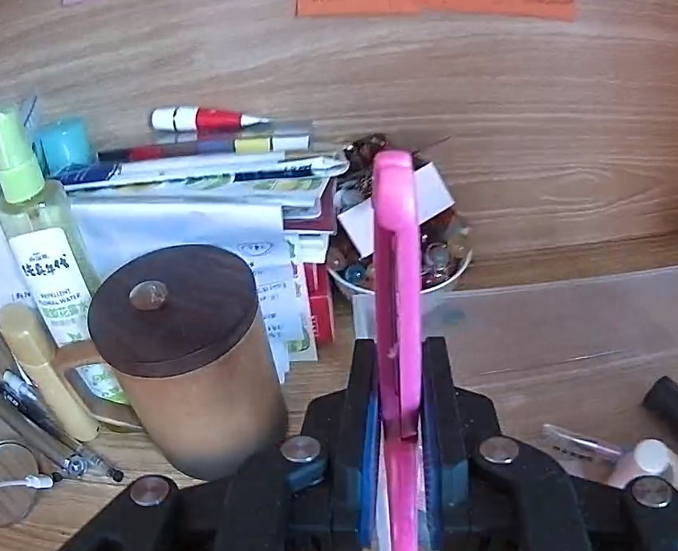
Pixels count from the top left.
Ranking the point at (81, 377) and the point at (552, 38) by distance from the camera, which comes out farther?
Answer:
the point at (552, 38)
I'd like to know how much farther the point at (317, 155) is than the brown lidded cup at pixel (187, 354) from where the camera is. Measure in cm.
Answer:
7.3 centimetres
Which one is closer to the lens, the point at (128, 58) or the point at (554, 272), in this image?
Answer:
the point at (128, 58)
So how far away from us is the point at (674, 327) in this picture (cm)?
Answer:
31.2 centimetres
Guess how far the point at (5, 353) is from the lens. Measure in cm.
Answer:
32.7 centimetres
